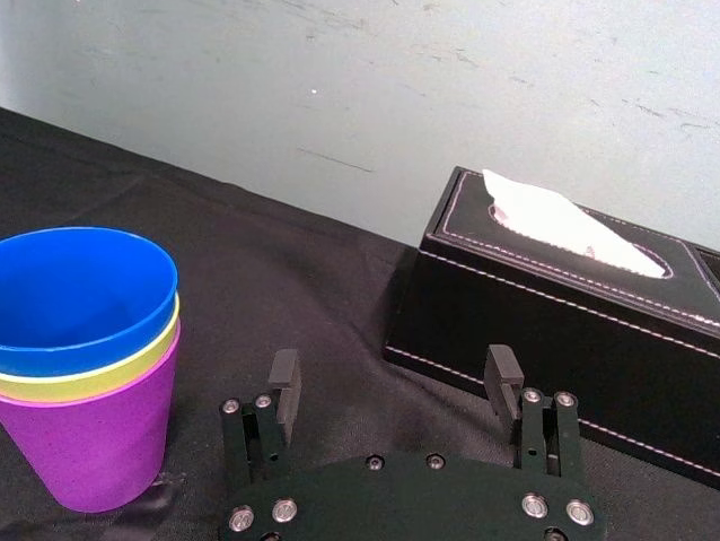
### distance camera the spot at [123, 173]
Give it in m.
around 0.415 meters

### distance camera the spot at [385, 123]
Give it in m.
around 0.625 meters

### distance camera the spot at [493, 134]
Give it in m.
around 0.586 meters

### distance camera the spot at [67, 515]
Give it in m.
around 0.176 meters

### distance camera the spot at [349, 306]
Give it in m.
around 0.320 meters

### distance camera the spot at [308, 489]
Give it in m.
around 0.117 meters

